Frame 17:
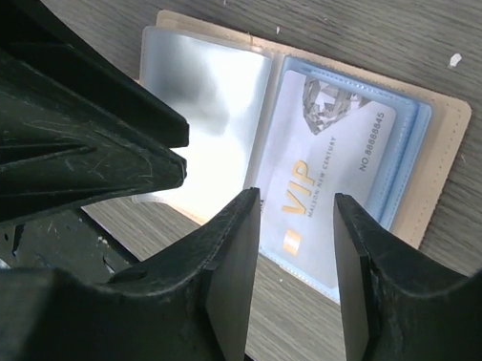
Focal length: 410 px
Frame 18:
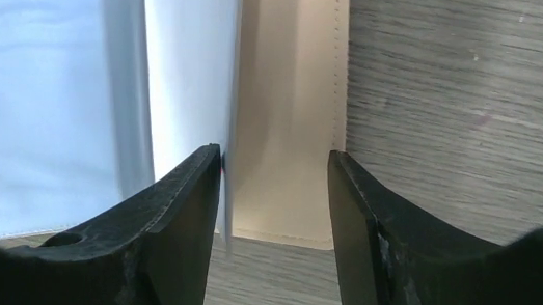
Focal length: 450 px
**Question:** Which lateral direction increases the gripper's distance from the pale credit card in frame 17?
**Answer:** left

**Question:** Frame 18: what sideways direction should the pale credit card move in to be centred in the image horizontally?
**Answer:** right

